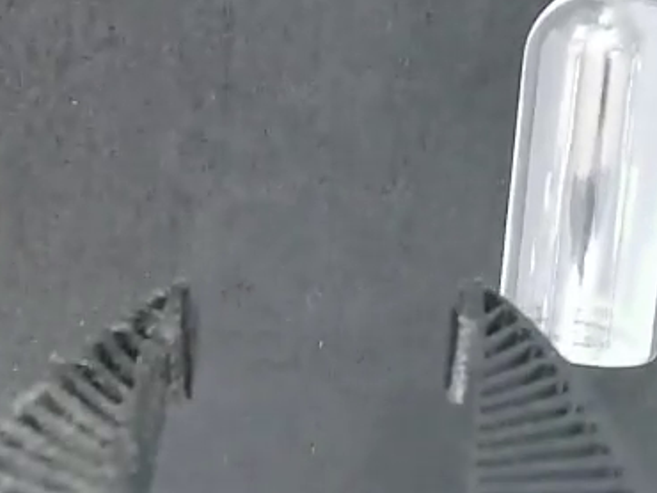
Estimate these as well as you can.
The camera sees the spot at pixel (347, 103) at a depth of 227 mm.
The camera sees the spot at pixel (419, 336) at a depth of 247 mm.
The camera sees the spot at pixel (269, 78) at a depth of 222 mm.
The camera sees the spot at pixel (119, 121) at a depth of 219 mm.
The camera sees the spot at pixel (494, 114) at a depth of 234 mm.
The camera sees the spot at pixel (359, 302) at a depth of 242 mm.
